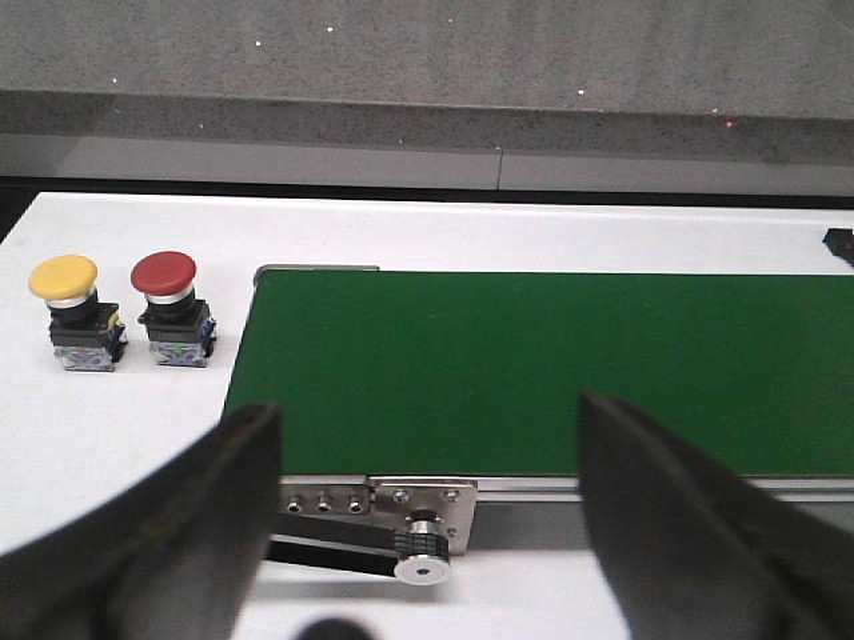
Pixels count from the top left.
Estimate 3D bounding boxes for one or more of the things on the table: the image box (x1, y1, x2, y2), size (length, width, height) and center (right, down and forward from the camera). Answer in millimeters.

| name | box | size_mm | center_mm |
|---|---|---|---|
| black plastic part | [139, 300, 209, 343] | [37, 25, 45] | [-166, 7, 440] |

